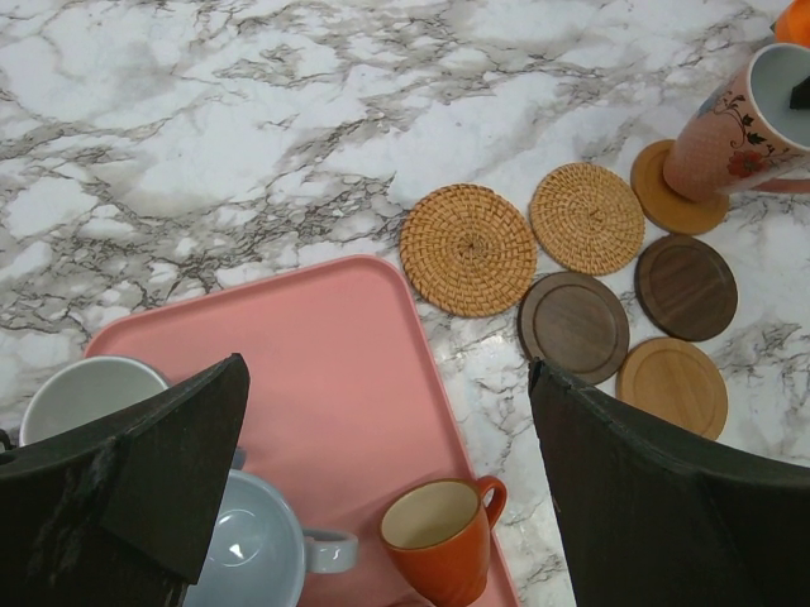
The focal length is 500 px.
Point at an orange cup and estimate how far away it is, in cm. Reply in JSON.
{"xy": [434, 530], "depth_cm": 29.3}
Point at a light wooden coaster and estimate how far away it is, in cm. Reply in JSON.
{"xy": [468, 249], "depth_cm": 37.9}
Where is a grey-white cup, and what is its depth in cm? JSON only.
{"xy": [96, 386], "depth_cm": 25.6}
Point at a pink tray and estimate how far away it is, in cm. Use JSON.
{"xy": [349, 424], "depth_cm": 33.7}
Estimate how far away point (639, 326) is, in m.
0.391
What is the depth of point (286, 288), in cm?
35.3
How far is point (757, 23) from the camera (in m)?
0.498
